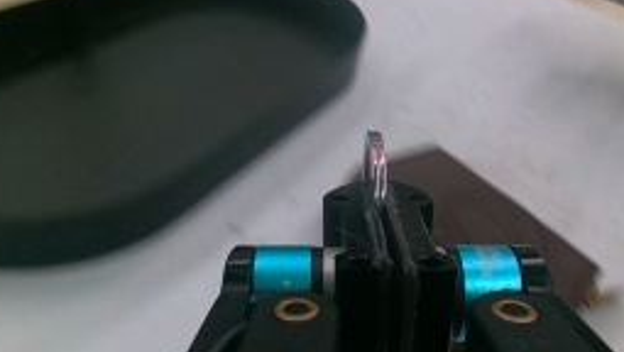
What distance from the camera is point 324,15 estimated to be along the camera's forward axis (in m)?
0.39

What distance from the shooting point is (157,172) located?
0.853ft

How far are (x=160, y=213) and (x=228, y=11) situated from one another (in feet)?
0.73

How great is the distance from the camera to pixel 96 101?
29.4 centimetres

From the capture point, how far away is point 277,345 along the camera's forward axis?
64 mm

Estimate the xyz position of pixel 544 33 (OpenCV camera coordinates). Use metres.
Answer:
(0.205, -0.126, 0.475)

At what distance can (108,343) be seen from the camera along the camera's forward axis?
0.619ft

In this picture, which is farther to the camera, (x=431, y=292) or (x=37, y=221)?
(x=37, y=221)

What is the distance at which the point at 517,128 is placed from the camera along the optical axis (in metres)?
0.35

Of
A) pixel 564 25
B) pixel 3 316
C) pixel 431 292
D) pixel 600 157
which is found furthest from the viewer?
pixel 564 25

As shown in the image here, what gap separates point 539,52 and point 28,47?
372mm

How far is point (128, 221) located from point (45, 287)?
0.04 meters

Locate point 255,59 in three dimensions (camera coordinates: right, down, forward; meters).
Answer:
(-0.036, -0.075, 0.355)

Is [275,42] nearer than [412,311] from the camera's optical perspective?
No

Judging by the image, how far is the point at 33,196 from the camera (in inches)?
9.28

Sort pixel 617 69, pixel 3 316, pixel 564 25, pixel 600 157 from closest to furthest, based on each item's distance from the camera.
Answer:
1. pixel 3 316
2. pixel 600 157
3. pixel 617 69
4. pixel 564 25

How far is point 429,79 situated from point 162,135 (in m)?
0.19

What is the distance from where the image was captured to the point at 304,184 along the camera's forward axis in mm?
271

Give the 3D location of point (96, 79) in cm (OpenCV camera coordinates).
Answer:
(-12.2, -5.4, 30.9)

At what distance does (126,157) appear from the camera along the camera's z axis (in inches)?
10.41

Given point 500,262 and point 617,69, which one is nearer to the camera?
point 500,262

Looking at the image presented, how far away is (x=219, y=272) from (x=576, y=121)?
0.28 m

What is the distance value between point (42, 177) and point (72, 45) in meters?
0.11
